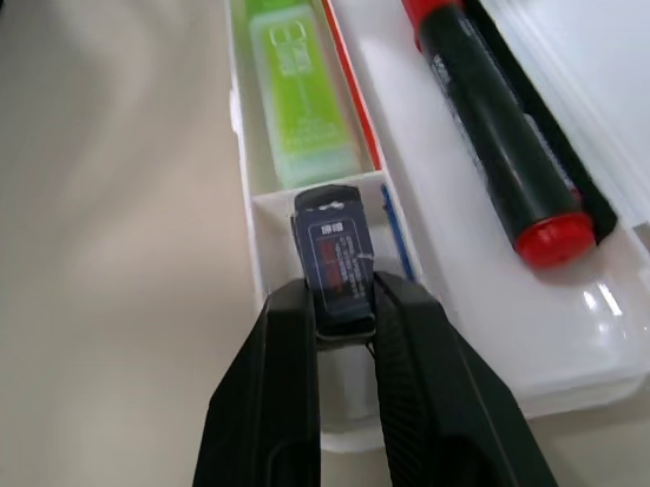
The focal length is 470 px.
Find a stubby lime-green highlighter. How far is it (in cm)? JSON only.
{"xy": [313, 145], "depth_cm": 12.4}
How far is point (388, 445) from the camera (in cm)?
7.9
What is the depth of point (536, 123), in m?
0.117
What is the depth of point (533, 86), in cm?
12.4
